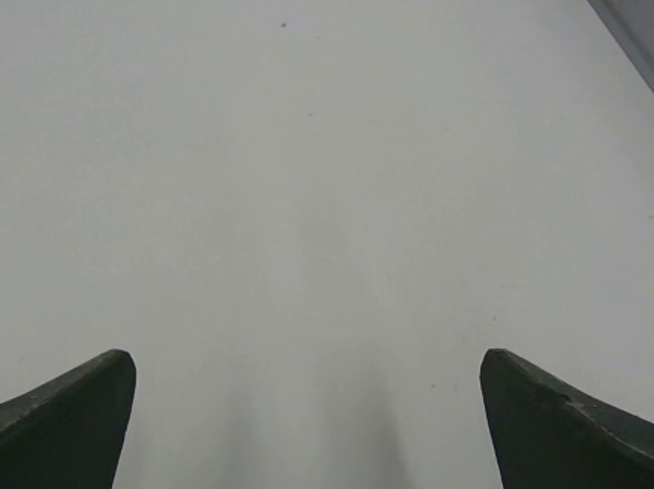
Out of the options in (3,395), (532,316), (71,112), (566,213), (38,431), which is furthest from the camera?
(71,112)

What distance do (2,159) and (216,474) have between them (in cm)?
21.0

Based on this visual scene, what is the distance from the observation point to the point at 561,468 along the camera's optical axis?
0.332 feet

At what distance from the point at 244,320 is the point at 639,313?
6.88 inches

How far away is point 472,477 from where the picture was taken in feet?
0.700

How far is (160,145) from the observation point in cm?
31.8

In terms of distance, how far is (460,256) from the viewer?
0.276 metres

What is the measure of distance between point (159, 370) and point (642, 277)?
22.1cm

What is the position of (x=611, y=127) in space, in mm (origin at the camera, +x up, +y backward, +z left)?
(65, -332, -159)

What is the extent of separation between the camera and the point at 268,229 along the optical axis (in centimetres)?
28.4

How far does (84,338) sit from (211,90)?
167 millimetres

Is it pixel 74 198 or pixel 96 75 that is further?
pixel 96 75

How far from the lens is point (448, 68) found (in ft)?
1.185

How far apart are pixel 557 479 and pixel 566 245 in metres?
0.197

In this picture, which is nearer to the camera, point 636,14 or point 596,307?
point 596,307

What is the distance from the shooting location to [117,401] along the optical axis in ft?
0.434

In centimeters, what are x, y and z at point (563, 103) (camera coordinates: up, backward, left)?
(8.1, -34.4, -13.6)

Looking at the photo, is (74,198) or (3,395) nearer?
(3,395)

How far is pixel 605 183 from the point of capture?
30.6 cm

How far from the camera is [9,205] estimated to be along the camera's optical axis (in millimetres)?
292

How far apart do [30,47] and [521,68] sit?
303mm

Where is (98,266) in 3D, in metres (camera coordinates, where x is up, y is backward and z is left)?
(-0.011, -0.270, 0.106)

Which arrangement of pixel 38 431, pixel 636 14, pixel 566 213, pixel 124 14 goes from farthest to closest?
1. pixel 636 14
2. pixel 124 14
3. pixel 566 213
4. pixel 38 431
